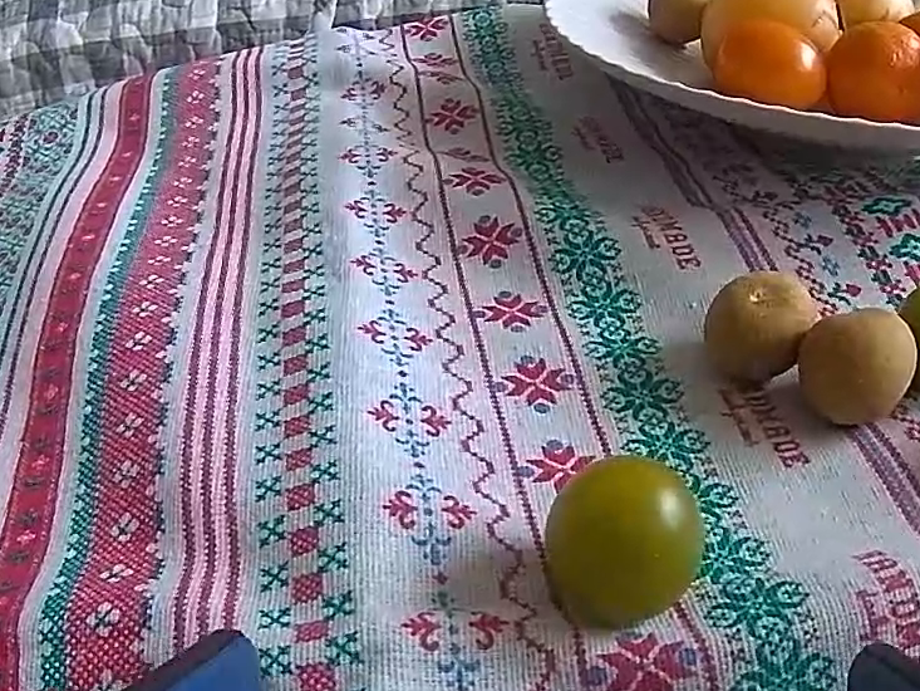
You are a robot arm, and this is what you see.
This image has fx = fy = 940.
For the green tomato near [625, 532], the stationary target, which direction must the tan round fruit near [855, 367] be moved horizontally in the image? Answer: left
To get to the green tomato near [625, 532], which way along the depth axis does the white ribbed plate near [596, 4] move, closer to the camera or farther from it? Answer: closer
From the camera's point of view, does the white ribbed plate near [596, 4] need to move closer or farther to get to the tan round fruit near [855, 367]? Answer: closer
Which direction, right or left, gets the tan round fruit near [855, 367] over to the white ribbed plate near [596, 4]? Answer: left
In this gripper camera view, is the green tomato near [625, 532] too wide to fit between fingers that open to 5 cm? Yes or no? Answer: no
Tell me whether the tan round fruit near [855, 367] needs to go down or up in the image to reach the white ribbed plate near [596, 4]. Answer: up
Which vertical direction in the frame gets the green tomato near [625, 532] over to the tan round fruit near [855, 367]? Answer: up
